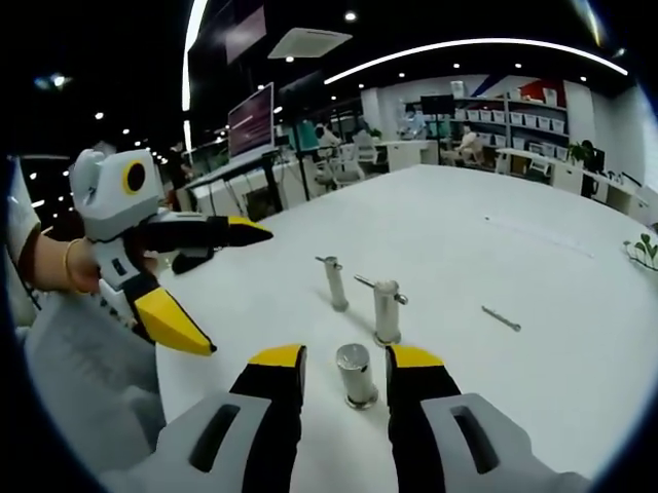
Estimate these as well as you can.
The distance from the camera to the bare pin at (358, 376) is 112 mm.
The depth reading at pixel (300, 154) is 1752 mm.
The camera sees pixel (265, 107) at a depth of 570 mm.
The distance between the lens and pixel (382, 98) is 5058 mm.
